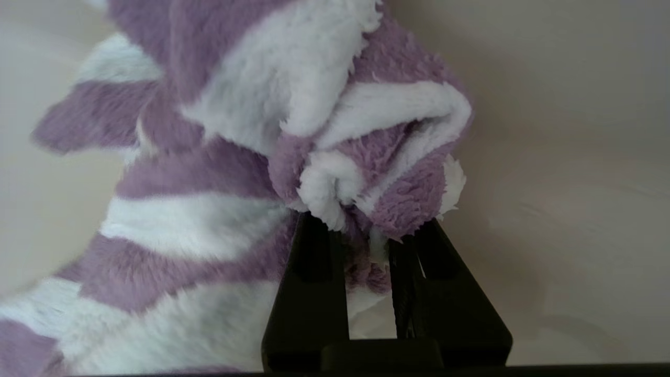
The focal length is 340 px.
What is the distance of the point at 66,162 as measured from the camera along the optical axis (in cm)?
14.4

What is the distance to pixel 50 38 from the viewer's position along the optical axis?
13.5cm

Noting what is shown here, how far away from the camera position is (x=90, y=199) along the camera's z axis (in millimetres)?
147

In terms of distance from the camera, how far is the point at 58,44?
0.136 metres
